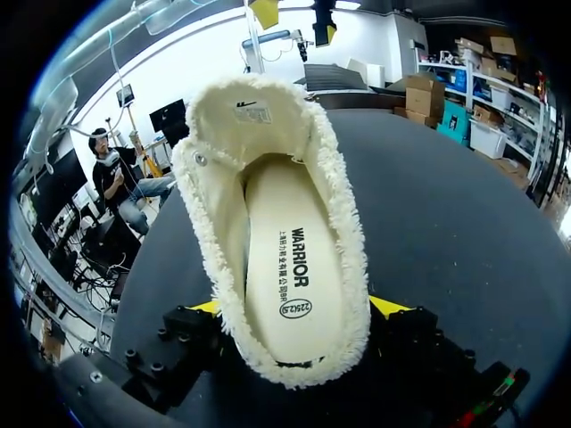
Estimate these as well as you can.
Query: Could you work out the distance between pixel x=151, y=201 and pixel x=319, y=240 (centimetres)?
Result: About 212.1 cm
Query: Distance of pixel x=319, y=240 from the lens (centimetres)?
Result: About 11.1 cm
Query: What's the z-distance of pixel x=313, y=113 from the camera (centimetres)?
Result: About 8.7 cm
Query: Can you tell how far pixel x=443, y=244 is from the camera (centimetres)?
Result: About 13.1 cm
